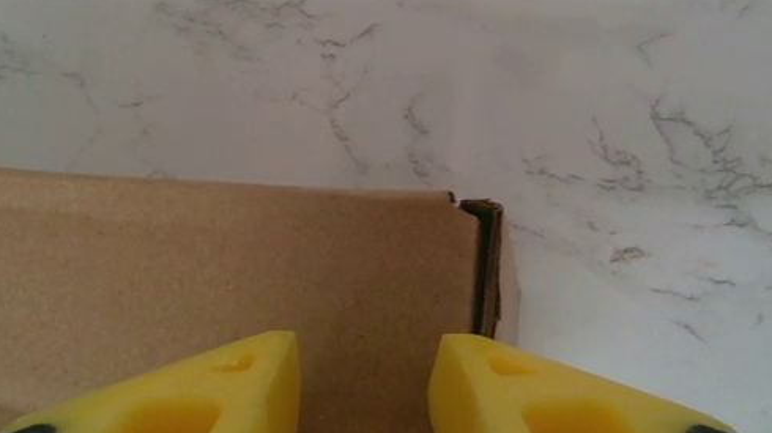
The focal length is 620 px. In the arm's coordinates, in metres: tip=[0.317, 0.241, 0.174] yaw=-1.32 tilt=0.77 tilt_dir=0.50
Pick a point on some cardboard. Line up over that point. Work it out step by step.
Cardboard: pixel (71, 321)
Going straight down, the gripper lands at: (383, 363)
Error right in the picture ≈ -0.063 m
Error up in the picture ≈ 0.007 m
Picture right, in the arm's axes = (cos(yaw), sin(yaw)) = (cos(-1.32), sin(-1.32)) = (0.248, -0.969)
Picture up, in the arm's axes = (-sin(yaw), cos(yaw)) = (0.969, 0.248)
Move = error right × picture right + error up × picture up = -0.063 × (0.248, -0.969) + 0.007 × (0.969, 0.248) = (-0.009, 0.063) m
Target = tip + move = (0.317, 0.241) + (-0.009, 0.063) = (0.308, 0.304) m
Length of the move = √((-0.009)² + 0.063²) = 0.064 m
Lined up to begin with (within 0.02 m)? 0.064 ≥ 0.02, so no
